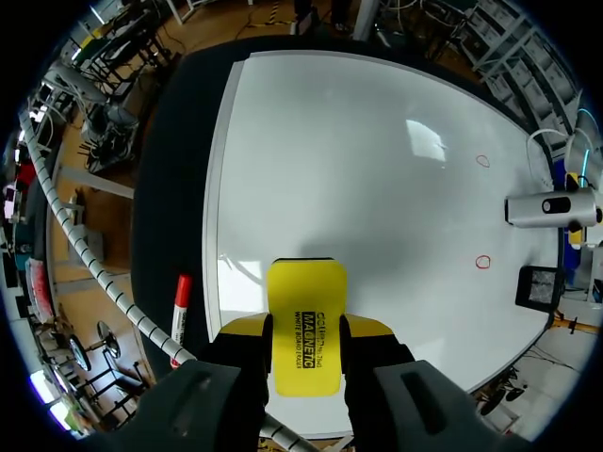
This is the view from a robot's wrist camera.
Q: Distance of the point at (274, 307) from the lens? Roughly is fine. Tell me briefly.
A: 107 mm or so.
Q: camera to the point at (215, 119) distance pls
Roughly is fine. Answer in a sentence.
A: That's 200 mm.
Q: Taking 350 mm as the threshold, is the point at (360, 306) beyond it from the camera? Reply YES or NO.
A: NO
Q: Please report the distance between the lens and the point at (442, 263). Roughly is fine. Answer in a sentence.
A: Its depth is about 194 mm.
